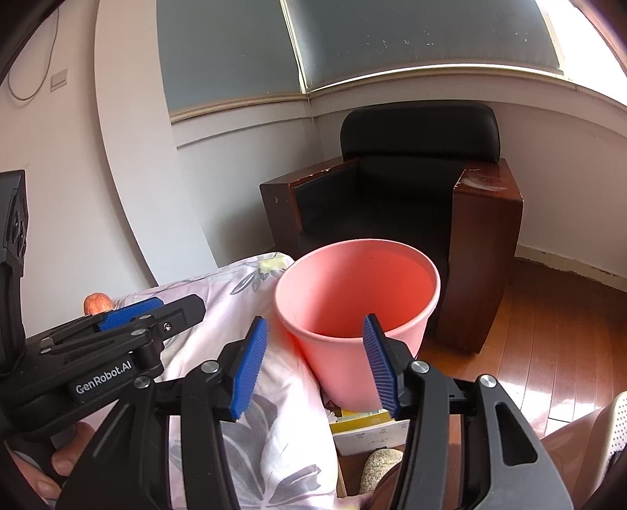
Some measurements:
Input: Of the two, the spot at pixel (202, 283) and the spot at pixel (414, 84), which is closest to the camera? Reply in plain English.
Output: Between the spot at pixel (202, 283) and the spot at pixel (414, 84), the one more in the foreground is the spot at pixel (202, 283).
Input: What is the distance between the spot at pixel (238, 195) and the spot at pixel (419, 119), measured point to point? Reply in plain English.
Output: The actual distance between the spot at pixel (238, 195) and the spot at pixel (419, 119) is close to 39.2 in.
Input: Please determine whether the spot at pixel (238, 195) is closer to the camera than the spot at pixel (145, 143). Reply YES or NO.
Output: NO.
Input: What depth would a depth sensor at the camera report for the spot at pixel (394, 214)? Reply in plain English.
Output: Seen from the camera, the spot at pixel (394, 214) lies at a depth of 35.3 in.
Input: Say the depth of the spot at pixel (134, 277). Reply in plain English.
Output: The spot at pixel (134, 277) has a depth from the camera of 32.1 in.
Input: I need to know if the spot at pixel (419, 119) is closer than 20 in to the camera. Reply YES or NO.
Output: NO.
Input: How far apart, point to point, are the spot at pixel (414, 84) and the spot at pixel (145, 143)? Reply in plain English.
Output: The distance from the spot at pixel (414, 84) to the spot at pixel (145, 143) is 48.2 in.
